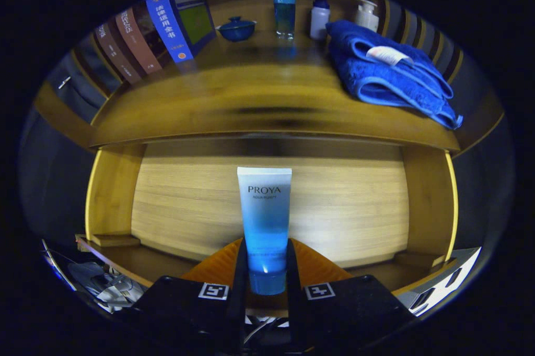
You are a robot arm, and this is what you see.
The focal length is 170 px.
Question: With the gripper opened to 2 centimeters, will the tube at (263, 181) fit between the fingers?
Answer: No.

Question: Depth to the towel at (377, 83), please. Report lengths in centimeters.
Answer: 11.0 centimeters.

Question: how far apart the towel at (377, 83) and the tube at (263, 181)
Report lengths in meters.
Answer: 0.143 meters.

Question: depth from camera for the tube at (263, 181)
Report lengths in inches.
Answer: 4.4 inches.

